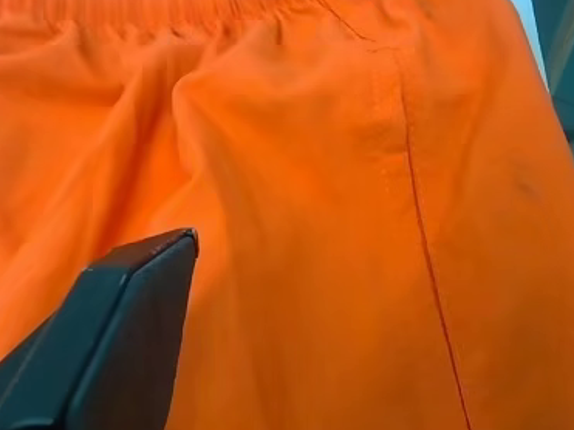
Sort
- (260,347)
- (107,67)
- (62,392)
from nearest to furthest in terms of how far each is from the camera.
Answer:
(62,392) < (260,347) < (107,67)

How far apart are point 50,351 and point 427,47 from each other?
0.144 metres

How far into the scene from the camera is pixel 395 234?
0.161m

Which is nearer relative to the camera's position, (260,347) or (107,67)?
(260,347)

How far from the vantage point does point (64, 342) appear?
7.0cm

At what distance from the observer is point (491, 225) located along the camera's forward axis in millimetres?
153

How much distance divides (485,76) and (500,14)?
23 millimetres

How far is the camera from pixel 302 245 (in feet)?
0.522

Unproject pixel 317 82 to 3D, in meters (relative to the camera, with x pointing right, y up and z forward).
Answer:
(0.009, 0.038, 0.178)

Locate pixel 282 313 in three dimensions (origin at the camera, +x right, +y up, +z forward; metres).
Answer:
(-0.001, -0.024, 0.149)

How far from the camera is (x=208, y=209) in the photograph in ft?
0.510

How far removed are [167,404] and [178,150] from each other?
0.093m

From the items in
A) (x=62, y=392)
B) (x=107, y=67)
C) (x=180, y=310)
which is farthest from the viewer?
(x=107, y=67)

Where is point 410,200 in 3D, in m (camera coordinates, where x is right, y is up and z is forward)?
(0.033, 0.004, 0.164)

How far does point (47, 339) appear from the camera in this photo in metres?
0.071

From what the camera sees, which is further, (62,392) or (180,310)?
(180,310)

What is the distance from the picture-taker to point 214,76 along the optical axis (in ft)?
0.588

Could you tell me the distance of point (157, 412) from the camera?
84mm

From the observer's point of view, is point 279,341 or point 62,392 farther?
point 279,341

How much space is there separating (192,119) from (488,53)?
0.086 meters

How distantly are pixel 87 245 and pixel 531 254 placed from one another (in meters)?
0.112

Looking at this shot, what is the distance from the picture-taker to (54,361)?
2.69 inches

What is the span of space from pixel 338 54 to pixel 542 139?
65 millimetres
